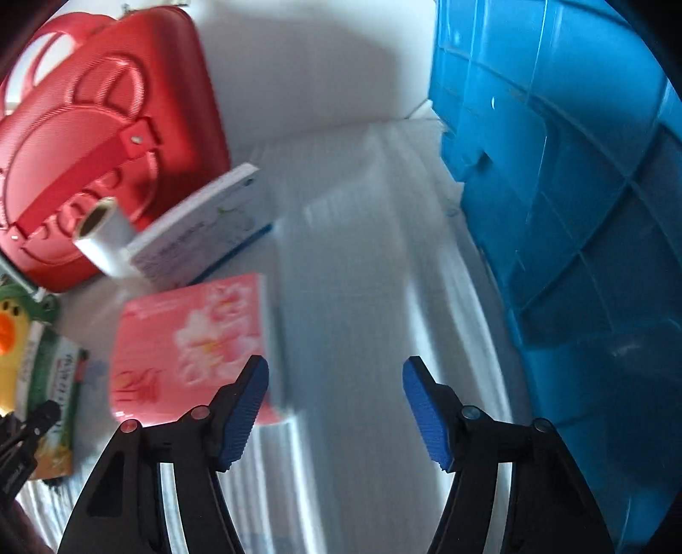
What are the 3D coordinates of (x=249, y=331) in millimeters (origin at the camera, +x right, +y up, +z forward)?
(-46, -22, 133)

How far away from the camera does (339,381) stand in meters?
0.164

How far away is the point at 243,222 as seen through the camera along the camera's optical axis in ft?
0.663

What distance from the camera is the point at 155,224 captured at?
5.98 inches

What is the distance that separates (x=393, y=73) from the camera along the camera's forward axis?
0.289 metres

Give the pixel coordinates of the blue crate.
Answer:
(575, 212)

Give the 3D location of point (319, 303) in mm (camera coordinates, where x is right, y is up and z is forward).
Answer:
(-12, -9, 193)

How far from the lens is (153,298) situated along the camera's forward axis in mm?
146

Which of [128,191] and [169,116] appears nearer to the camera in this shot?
[169,116]

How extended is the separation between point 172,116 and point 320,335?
0.197 metres

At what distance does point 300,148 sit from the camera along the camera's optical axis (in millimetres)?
308

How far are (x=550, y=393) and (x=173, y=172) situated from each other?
0.313 meters

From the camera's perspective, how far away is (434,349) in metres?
0.170

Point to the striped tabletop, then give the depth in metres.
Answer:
(362, 298), 0.194 metres

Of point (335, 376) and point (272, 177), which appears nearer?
point (335, 376)

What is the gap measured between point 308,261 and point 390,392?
0.391 ft

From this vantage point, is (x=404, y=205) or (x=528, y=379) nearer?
(x=528, y=379)

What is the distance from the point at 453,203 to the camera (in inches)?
9.62

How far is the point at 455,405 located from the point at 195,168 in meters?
0.232
